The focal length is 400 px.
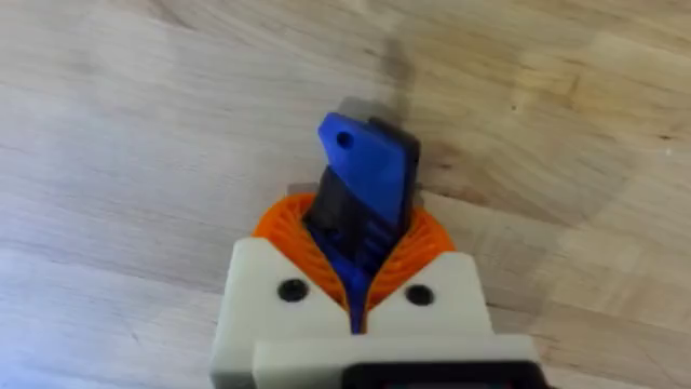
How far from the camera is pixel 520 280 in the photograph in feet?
0.738

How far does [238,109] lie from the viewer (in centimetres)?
19.0

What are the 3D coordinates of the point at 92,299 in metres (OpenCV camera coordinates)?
(-0.150, 0.065, 0.230)

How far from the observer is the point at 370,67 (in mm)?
183

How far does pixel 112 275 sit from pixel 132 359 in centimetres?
6.1

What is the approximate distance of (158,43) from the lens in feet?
0.589

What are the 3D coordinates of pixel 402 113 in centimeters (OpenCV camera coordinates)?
(2.5, -3.6, 19.1)

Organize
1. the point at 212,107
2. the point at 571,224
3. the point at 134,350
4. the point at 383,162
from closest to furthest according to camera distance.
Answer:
the point at 383,162 → the point at 212,107 → the point at 571,224 → the point at 134,350

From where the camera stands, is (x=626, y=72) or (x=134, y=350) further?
(x=134, y=350)

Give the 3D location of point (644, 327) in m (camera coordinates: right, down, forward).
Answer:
(0.176, 0.084, 0.237)

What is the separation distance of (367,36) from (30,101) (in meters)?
0.163

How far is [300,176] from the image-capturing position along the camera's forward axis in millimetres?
202

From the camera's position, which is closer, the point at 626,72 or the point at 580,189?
the point at 626,72

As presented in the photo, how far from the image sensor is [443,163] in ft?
0.656

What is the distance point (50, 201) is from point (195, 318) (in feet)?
0.329

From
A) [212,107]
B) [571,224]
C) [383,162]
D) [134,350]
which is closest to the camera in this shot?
[383,162]

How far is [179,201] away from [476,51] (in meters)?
0.165

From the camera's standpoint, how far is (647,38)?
179 mm

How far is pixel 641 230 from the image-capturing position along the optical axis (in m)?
0.213

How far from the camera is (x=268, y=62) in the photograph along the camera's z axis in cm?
18.2

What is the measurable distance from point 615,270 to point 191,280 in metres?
0.240
